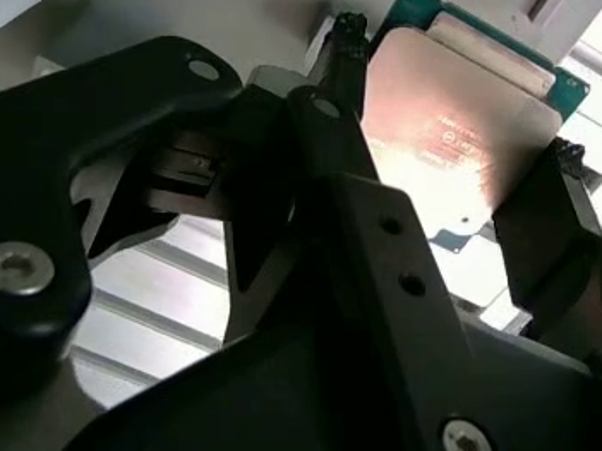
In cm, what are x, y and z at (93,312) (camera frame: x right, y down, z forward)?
(-9.1, 3.8, 32.1)

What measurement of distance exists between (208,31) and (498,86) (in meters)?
0.12

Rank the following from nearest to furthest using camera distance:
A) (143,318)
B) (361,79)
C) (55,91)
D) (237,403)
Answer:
(237,403) < (55,91) < (361,79) < (143,318)

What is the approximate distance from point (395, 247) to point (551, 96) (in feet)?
0.23

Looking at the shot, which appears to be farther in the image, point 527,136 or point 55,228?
point 527,136

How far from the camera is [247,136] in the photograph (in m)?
0.11

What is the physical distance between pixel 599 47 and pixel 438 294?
173 mm

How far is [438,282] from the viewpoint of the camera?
3.17 inches

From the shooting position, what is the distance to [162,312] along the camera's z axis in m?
0.32

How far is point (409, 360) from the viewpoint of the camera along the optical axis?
68mm

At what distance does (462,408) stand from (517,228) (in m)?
0.08

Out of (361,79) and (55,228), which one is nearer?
(55,228)

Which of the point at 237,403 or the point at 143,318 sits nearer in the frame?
the point at 237,403

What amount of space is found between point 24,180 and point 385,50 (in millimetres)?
75

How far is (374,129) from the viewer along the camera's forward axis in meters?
0.14

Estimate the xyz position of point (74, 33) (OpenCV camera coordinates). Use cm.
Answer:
(-7.5, -6.4, 23.3)

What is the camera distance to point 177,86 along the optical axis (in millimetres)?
101

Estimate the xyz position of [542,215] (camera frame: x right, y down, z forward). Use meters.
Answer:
(0.049, -0.002, 0.135)

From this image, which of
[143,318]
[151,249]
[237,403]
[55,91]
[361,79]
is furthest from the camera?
[143,318]

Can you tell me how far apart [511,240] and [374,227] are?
0.232ft

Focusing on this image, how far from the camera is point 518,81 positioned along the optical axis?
0.431ft

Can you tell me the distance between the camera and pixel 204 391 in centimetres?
6.8

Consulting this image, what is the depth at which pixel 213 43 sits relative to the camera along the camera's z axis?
0.23 meters
